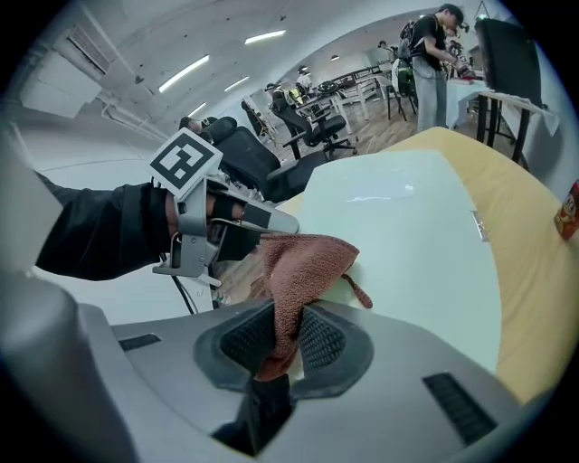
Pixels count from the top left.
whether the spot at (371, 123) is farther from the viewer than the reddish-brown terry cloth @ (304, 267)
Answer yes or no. Yes.
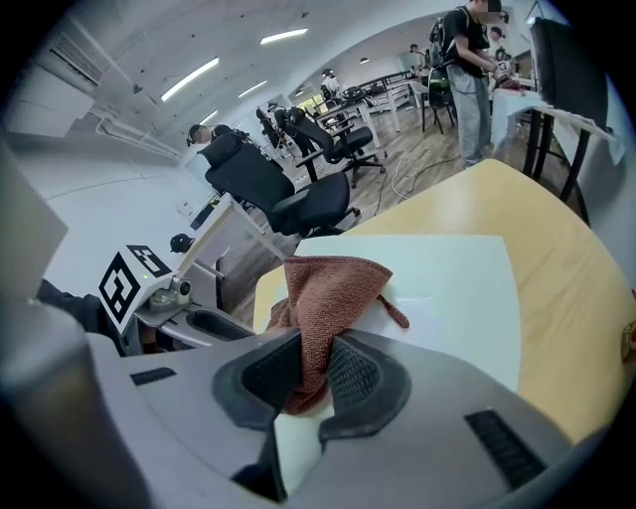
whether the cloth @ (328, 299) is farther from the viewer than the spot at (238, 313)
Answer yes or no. No.
